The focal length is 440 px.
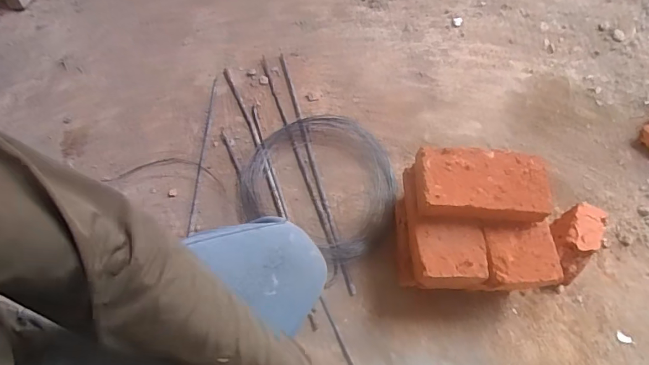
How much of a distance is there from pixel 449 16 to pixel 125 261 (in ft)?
3.19

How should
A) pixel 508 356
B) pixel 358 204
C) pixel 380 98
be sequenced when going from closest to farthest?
pixel 508 356, pixel 358 204, pixel 380 98

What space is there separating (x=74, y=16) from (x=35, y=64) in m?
0.15

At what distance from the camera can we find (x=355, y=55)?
1.01 meters

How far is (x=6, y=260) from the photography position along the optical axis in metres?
0.29

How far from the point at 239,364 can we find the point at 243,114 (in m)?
0.61

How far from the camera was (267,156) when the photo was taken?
2.838 feet

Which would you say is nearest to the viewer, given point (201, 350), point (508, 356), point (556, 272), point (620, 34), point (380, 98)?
point (201, 350)

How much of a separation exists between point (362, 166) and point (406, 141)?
0.11m

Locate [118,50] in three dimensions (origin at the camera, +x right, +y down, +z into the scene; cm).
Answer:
(-46.0, -29.4, 97.6)

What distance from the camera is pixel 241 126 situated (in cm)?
90.5

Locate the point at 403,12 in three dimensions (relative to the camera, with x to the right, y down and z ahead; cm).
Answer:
(19.1, -41.2, 106.5)

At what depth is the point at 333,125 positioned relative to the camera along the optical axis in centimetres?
89.3

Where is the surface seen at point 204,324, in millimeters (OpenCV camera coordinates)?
(-105, 124, 383)

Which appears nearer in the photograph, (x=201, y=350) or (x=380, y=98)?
(x=201, y=350)

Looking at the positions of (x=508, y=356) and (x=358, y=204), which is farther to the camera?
(x=358, y=204)

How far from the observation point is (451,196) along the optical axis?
0.65m

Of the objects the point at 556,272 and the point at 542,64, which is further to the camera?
the point at 542,64

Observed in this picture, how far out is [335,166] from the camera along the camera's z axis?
2.902 ft

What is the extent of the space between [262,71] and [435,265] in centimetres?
57.7

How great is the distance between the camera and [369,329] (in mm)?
749

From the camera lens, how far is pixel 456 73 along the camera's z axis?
101.6 cm

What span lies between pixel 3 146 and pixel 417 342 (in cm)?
65.6
